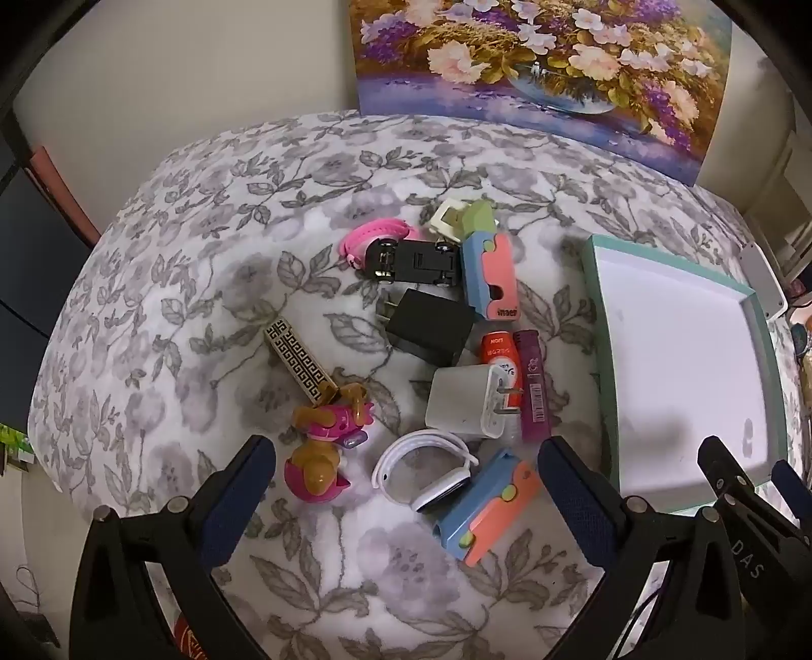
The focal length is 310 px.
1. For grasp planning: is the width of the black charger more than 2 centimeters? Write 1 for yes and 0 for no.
1
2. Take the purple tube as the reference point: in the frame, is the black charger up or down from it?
Up.
